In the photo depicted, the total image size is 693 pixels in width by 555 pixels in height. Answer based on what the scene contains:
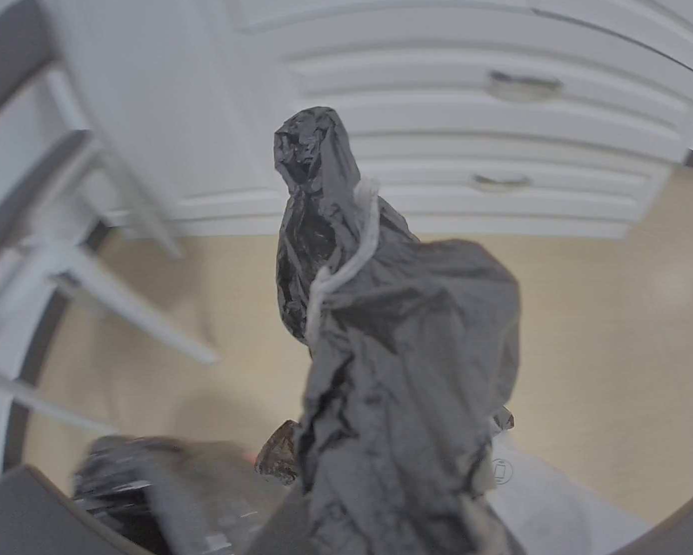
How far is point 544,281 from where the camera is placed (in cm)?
45.6

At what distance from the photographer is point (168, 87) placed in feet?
1.15

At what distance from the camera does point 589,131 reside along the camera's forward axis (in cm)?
27.5

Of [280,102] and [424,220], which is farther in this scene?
[424,220]

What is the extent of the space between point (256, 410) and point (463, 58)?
0.65m

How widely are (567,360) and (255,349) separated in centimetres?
59.7

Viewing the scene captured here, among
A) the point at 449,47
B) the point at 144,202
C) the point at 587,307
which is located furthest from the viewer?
the point at 144,202

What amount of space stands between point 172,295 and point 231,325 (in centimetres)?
23.7

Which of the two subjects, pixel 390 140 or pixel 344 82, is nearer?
pixel 344 82

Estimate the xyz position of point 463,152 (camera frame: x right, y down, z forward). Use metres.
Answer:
(0.198, -0.213, 0.386)

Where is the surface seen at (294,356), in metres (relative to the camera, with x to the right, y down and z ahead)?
(-0.099, 0.149, 0.484)

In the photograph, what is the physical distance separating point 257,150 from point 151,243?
2.042ft

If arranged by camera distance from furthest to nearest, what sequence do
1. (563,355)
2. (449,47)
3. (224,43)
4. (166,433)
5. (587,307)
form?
(166,433), (587,307), (563,355), (224,43), (449,47)

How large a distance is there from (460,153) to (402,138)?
4.09 inches

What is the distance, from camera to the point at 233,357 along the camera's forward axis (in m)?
0.51

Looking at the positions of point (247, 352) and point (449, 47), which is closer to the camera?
point (449, 47)

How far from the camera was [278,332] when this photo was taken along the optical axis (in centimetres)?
52.0

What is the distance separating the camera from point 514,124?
12.30 inches

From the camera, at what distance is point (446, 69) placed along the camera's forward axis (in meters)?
0.27

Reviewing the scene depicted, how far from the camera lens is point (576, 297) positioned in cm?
41.7

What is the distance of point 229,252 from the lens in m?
0.68

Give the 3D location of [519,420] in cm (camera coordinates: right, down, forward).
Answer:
(27.2, 23.6, 33.3)

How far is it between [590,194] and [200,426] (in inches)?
35.77
